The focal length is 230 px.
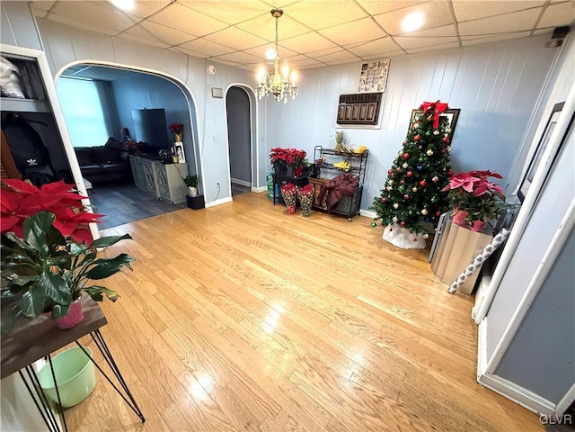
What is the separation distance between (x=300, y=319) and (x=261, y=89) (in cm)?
215

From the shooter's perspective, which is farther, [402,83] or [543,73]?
[402,83]

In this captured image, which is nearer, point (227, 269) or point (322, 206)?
point (227, 269)

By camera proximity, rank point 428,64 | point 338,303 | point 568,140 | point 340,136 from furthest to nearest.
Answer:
point 340,136 > point 428,64 > point 338,303 > point 568,140

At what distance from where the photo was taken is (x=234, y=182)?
578 cm

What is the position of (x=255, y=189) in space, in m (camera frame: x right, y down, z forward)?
(-0.71, -0.59, 5.14)

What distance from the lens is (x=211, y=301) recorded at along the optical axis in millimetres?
2002

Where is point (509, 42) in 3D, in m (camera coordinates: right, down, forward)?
(2.36, -1.83, 2.44)

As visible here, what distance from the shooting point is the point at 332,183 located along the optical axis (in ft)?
12.0

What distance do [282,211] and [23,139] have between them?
3.11 metres

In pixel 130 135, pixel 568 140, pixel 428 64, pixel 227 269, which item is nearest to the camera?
pixel 568 140

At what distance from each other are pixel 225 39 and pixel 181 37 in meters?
0.50

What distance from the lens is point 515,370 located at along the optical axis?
50.6 inches

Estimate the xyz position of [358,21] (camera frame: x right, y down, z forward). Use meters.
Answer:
(0.64, -1.76, 2.08)

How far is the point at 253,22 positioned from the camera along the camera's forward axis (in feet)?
7.09

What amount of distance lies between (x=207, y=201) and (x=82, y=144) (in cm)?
426

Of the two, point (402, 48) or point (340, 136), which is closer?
point (402, 48)

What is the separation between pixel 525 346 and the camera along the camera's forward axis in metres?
1.23

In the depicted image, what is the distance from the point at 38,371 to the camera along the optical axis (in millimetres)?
1278

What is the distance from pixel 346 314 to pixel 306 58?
3354mm

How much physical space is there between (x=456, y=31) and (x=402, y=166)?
133 centimetres

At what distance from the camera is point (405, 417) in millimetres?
1249

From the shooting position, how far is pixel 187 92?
3.53 metres
